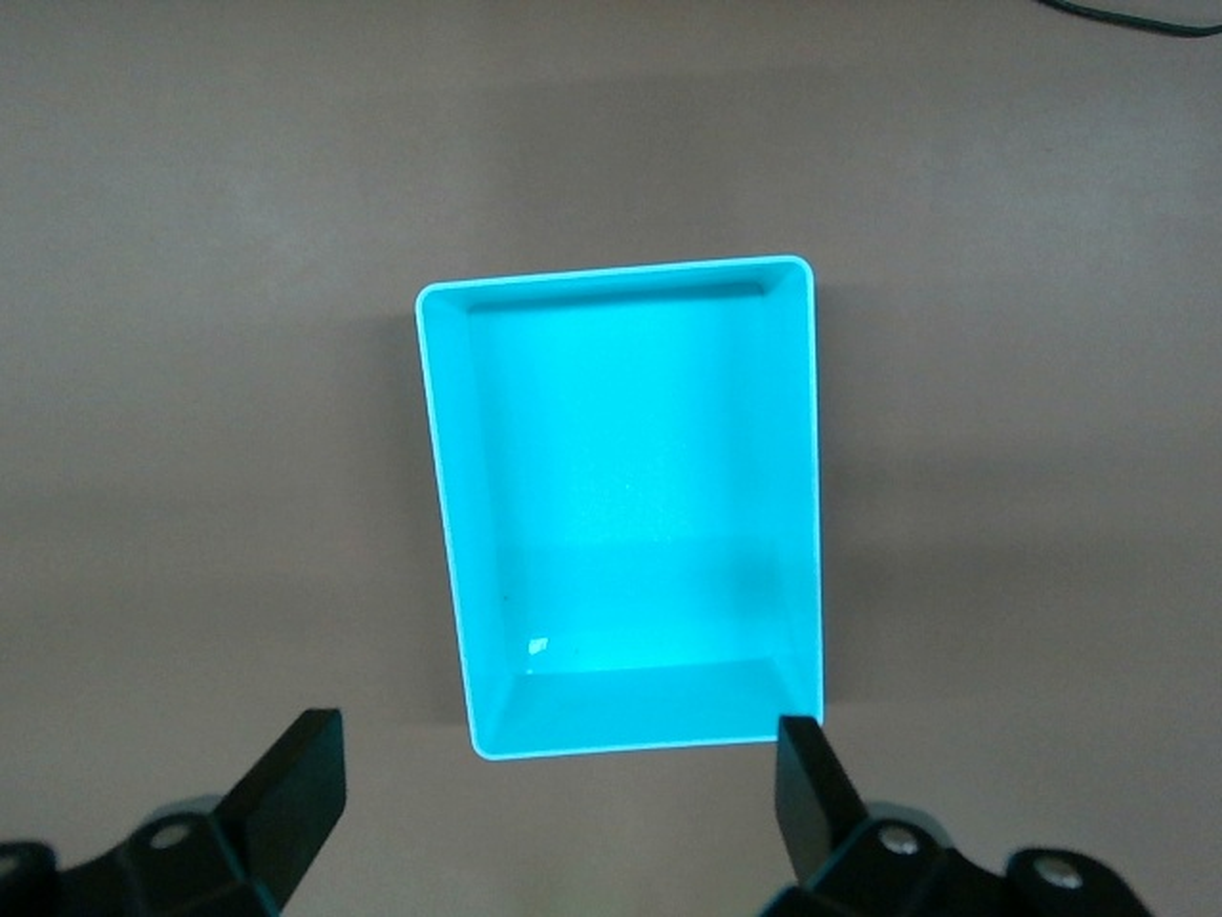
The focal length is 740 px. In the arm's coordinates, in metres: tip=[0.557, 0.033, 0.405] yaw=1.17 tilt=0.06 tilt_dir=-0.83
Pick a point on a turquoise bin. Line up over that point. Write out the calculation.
Turquoise bin: pixel (621, 415)
Going straight down, the gripper lands at: (609, 450)
Offset right in the picture ≈ 0.010 m
Offset up in the picture ≈ 0.026 m
Picture right, in the arm's axes = (cos(yaw), sin(yaw)) = (cos(1.17), sin(1.17)) = (0.390, 0.921)
Picture up, in the arm's axes = (-sin(yaw), cos(yaw)) = (-0.921, 0.390)
Move = offset right * picture right + offset up * picture up = 0.010 * (0.390, 0.921) + 0.026 * (-0.921, 0.390) = (-0.020, 0.019) m
Target = tip + move = (0.557, 0.033) + (-0.020, 0.019) = (0.537, 0.052) m
Length of the move = sqrt((-0.020)^2 + 0.019^2) = 0.028 m
Already lined up (within 0.02 m)? 0.028 >= 0.02, so no
